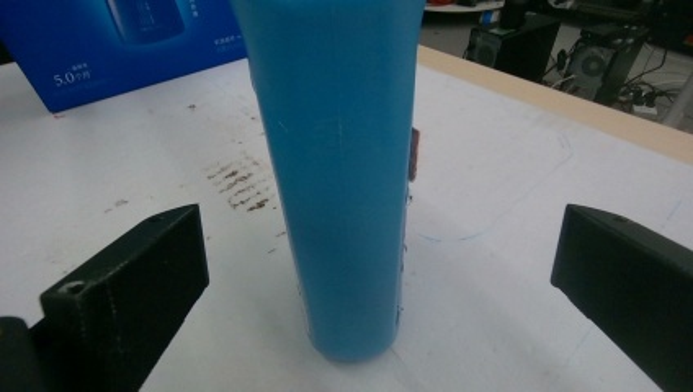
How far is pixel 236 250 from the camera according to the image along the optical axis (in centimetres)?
21.9

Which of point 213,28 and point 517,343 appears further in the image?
point 213,28

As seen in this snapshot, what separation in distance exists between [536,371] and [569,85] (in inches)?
63.89

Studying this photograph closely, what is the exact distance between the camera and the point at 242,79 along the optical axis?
1.349 ft

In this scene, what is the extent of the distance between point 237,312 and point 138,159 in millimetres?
187

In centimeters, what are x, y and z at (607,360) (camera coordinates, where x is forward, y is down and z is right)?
(16.0, 7.5, 11.9)

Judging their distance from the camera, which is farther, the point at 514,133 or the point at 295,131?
the point at 514,133

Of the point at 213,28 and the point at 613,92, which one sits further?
the point at 613,92

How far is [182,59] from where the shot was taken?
415 millimetres

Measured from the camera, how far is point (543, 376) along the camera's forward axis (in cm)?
15.6

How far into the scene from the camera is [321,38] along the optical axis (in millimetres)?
73

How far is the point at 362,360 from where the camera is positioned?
6.09 inches

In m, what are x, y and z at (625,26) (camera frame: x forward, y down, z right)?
(1.382, -0.661, 1.094)

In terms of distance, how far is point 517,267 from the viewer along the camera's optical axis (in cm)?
20.0

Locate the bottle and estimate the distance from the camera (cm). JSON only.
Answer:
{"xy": [339, 172], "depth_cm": 9.3}

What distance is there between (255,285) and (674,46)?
9.056 feet

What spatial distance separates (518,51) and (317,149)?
1.672 m

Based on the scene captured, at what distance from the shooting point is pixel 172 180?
0.275m
